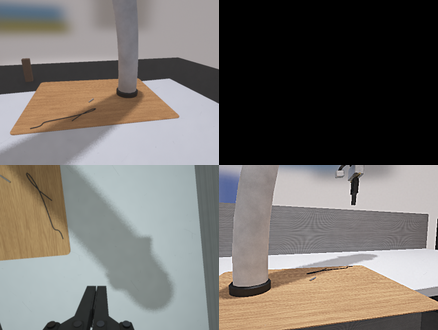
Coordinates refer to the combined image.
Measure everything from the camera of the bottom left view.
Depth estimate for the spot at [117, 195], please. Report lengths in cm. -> 36.1 centimetres
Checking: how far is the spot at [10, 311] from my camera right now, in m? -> 0.402 metres
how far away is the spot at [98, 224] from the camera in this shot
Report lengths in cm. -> 37.1 centimetres
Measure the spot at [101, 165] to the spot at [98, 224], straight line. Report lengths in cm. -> 16.3 centimetres
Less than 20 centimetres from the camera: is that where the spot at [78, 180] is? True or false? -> false
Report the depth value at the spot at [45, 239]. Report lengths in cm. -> 37.1 centimetres
